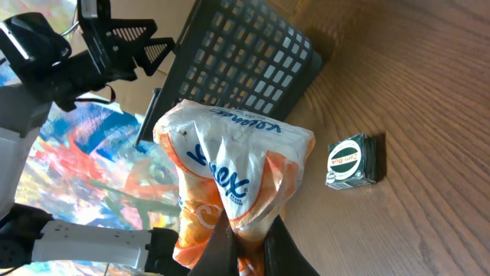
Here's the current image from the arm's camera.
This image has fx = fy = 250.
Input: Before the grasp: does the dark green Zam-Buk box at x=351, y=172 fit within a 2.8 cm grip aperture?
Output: No.
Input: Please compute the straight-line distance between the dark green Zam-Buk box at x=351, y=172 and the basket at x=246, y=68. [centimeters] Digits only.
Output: 28.6
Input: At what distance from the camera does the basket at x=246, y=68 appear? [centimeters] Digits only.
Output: 49.2
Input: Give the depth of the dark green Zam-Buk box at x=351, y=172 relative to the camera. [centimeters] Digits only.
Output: 30.9
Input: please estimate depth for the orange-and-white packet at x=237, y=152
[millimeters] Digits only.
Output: 77
